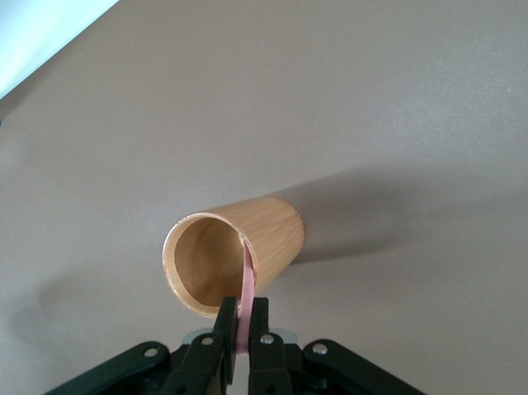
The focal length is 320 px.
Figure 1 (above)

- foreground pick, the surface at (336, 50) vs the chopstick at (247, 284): the chopstick at (247, 284)
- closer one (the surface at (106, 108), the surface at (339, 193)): the surface at (339, 193)
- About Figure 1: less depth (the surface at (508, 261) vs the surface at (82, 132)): the surface at (508, 261)
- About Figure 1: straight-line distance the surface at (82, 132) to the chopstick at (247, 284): 15.5 inches
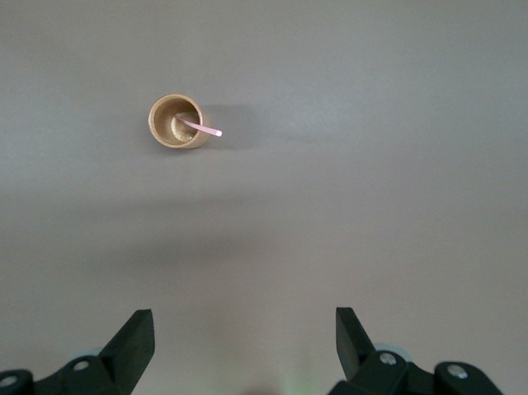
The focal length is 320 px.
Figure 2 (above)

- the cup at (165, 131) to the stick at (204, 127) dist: 3.2 inches
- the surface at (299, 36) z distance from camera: 23.1 inches
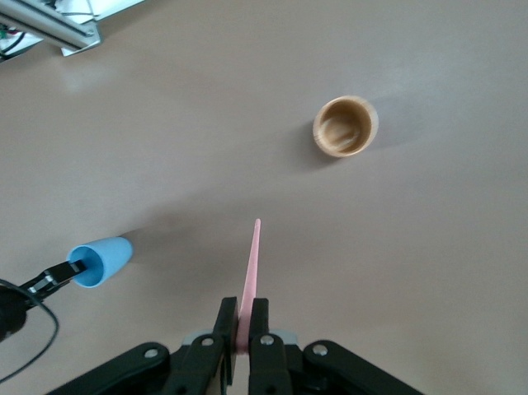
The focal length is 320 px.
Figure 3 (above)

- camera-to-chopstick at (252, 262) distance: 9.1 inches
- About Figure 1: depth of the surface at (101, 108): 17.1 inches
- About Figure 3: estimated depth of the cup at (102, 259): 21.7 inches
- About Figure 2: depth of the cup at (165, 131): 21.9 inches
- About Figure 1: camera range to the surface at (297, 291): 13.8 inches
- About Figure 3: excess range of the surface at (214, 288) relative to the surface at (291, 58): 3.5 inches
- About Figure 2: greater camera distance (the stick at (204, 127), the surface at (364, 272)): the surface at (364, 272)
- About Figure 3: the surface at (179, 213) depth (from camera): 24.9 inches
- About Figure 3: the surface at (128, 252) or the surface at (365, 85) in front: the surface at (365, 85)
